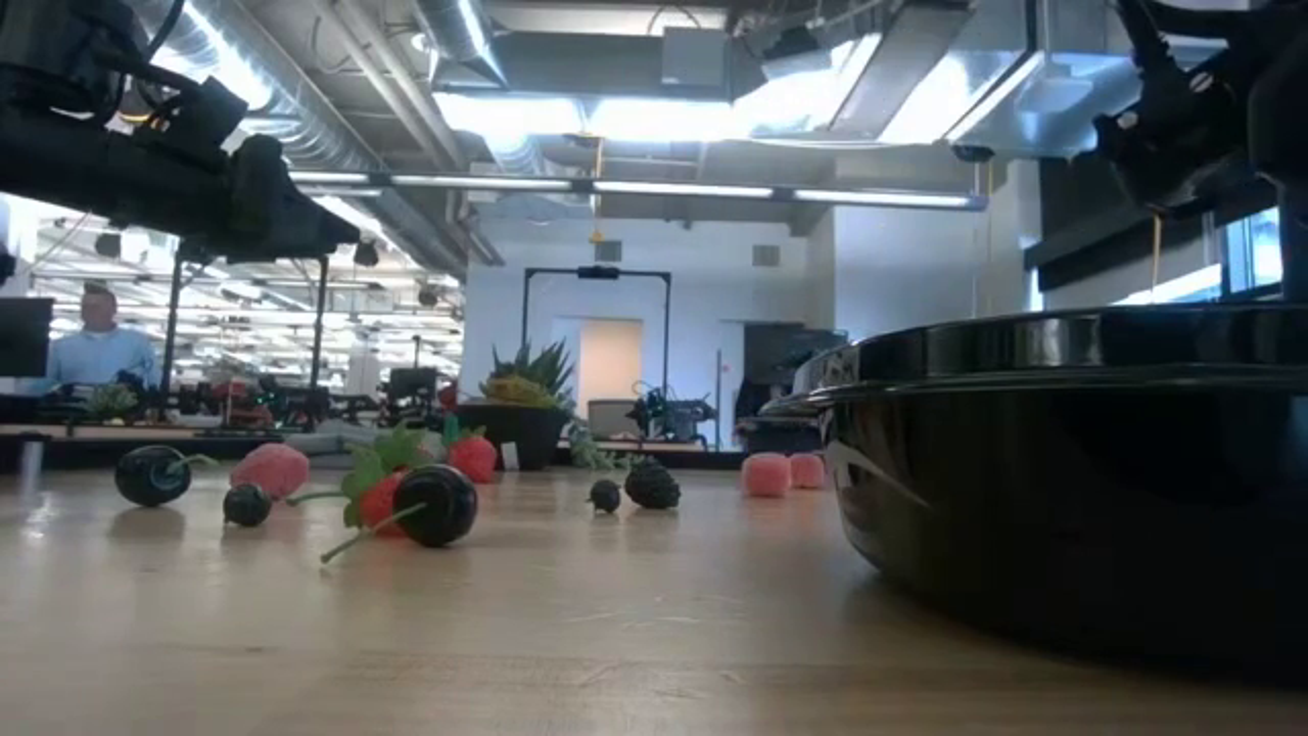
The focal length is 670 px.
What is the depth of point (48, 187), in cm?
40.5
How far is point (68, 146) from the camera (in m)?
0.402
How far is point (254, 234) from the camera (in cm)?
42.9
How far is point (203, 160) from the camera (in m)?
0.450
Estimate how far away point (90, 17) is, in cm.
41.0
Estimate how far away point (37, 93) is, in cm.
41.4
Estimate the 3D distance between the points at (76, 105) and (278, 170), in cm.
13.6
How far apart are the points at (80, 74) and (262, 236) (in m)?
0.137
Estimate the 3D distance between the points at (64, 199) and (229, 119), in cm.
11.1
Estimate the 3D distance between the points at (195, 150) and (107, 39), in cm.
7.5
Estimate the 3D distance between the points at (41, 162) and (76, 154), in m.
0.018
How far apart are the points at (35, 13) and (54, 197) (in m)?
0.107
